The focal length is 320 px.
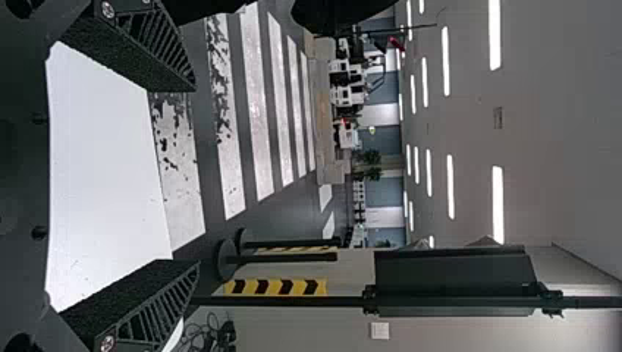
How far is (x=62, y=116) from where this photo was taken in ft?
1.509

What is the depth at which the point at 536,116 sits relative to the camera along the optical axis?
2.891m

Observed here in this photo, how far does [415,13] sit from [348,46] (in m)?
2.029

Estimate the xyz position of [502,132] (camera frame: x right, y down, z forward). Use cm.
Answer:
(215.2, -48.4, 365.6)

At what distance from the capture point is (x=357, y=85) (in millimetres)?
9664

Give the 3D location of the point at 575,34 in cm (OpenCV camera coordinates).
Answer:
(188.8, -102.0, 229.7)

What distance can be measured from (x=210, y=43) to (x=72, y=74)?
222.0cm

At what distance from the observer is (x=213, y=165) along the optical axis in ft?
7.929

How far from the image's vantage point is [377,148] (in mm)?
14614

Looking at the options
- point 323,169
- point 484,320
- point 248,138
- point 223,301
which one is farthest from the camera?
point 323,169

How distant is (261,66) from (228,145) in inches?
55.02

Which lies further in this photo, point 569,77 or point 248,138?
point 248,138

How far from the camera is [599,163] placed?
84.04 inches

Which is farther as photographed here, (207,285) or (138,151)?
(207,285)

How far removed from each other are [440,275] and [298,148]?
3872 millimetres

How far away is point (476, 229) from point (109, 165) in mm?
5143

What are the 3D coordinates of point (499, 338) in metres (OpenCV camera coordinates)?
(1.240, 1.107, 2.134)

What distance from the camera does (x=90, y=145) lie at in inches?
19.78

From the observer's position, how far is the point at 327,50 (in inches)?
259.83

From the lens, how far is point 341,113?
33.639ft

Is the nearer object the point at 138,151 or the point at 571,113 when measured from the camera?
the point at 138,151

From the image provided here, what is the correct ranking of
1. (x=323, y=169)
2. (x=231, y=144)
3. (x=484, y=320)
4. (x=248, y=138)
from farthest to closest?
1. (x=323, y=169)
2. (x=248, y=138)
3. (x=231, y=144)
4. (x=484, y=320)

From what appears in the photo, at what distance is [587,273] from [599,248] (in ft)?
0.650
